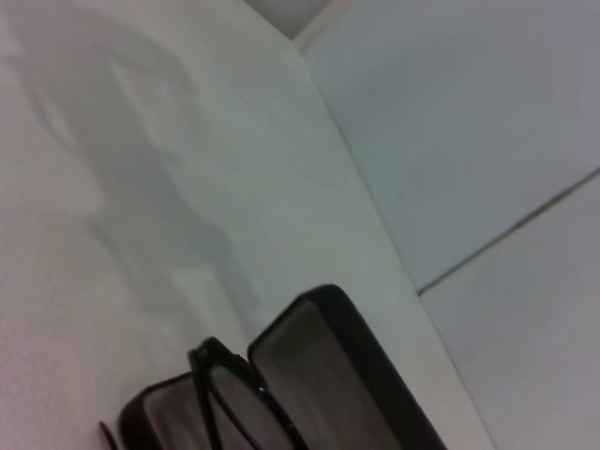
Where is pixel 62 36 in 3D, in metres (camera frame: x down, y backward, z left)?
(-0.096, -0.290, 0.123)

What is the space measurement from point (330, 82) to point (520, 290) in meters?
0.291

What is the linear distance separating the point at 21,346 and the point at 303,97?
0.412 m

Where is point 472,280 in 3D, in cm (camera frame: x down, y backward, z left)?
(4.4, -46.0, -13.4)

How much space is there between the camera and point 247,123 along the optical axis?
0.404m

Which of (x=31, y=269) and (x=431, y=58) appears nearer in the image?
(x=31, y=269)

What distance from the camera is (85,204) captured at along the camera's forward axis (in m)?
0.231

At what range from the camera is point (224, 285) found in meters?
0.270

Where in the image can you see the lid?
[324,370]

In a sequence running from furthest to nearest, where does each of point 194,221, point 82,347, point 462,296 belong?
1. point 462,296
2. point 194,221
3. point 82,347

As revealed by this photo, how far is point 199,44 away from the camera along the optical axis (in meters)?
0.421

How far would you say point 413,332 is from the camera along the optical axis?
424 millimetres

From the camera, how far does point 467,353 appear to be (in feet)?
1.471

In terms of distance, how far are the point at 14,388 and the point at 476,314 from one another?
36.0 centimetres

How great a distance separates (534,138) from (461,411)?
21.9cm

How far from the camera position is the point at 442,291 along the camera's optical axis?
0.472 m

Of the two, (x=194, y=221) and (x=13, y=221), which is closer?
(x=13, y=221)

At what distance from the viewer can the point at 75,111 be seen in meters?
0.262
